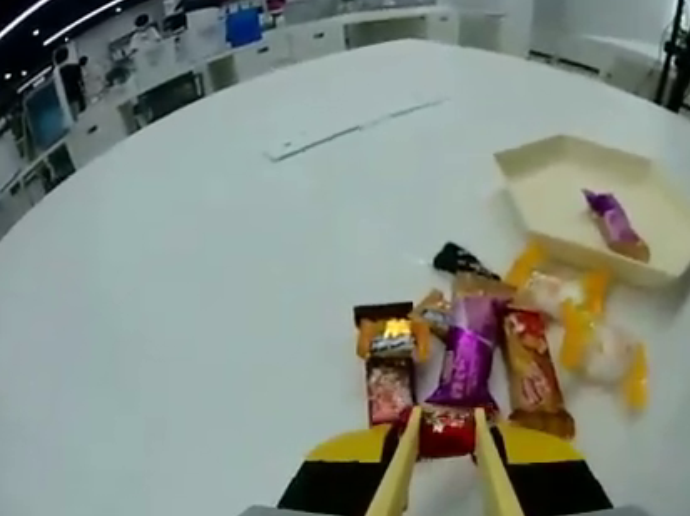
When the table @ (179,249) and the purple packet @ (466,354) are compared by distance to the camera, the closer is the purple packet.
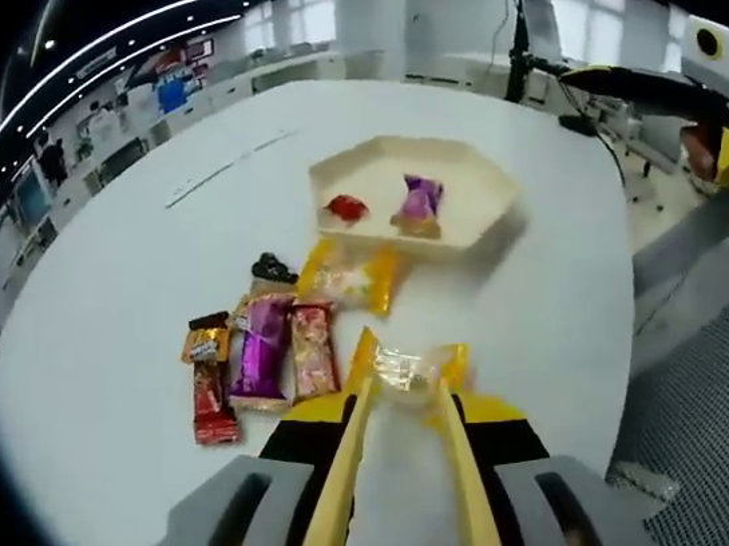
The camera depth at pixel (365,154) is 13.0 inches.
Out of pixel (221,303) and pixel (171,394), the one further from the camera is pixel (221,303).
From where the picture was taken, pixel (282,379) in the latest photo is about 6.8 inches away.
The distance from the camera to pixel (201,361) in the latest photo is 6.6 inches.
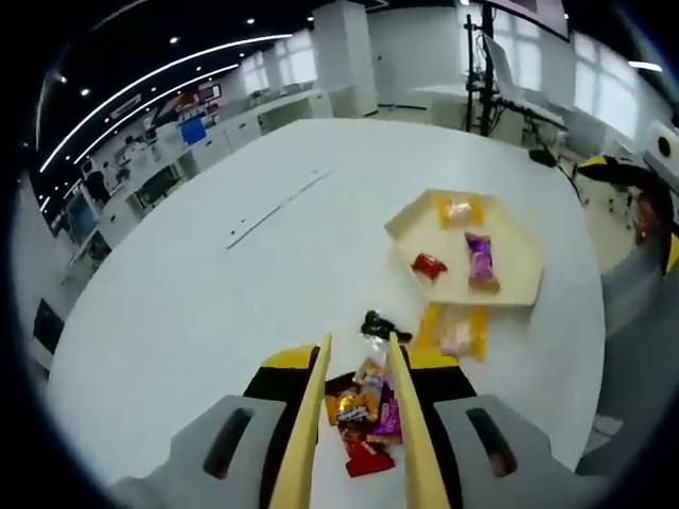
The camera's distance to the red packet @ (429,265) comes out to 9.5 inches.
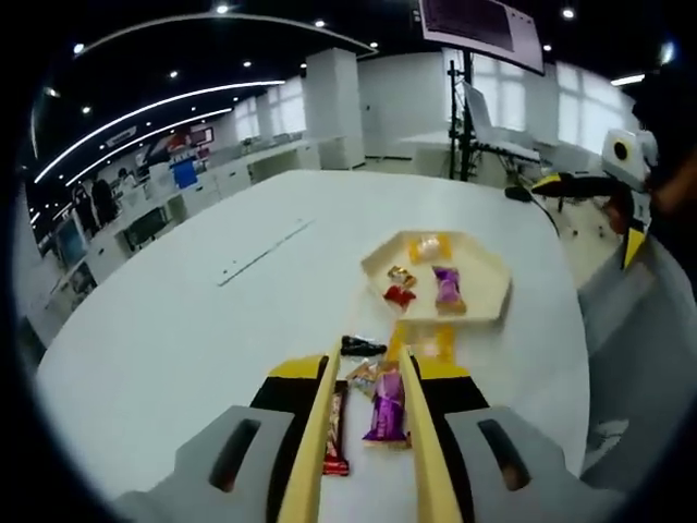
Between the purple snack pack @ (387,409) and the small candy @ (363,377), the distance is 1.9 inches.
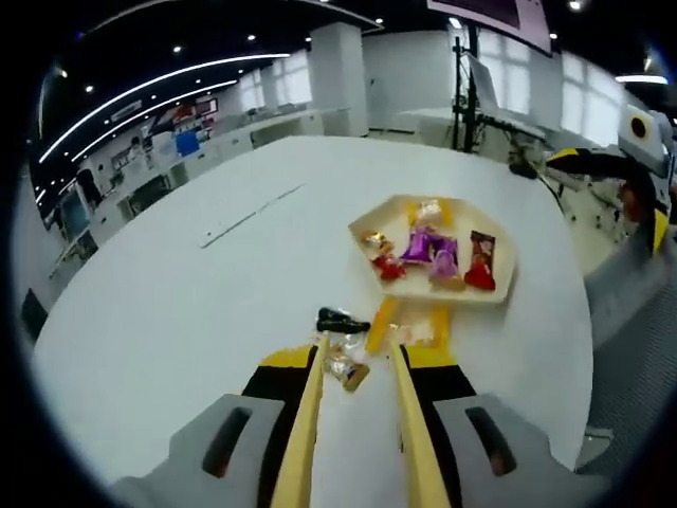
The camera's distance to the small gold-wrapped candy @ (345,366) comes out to 6.6 inches.
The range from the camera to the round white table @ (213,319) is 8.5 inches.
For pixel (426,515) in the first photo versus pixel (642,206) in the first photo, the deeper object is pixel (642,206) in the first photo.
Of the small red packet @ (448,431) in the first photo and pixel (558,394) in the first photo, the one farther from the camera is pixel (558,394) in the first photo.
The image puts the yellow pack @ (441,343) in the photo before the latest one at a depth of 8.7 inches.
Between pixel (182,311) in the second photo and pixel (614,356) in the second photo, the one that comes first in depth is pixel (614,356) in the second photo.
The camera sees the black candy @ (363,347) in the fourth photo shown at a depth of 9.5 inches.
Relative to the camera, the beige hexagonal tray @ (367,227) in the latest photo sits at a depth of 11.8 inches.
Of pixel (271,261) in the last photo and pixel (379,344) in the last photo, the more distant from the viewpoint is pixel (271,261) in the last photo.
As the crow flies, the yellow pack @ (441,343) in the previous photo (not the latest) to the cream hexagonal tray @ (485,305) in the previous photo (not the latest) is 3.9 inches.
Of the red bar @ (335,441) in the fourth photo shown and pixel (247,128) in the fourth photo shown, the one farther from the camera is pixel (247,128) in the fourth photo shown.
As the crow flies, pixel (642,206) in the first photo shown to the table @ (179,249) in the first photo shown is 18.5 inches.
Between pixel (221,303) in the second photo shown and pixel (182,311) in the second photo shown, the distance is 1.8 inches.
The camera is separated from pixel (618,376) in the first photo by 5.7 inches.
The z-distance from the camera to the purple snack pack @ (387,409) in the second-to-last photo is 6.5 inches.
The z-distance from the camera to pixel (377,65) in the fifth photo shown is 134.6 inches.
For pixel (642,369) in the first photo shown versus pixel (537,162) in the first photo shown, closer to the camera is pixel (642,369) in the first photo shown.
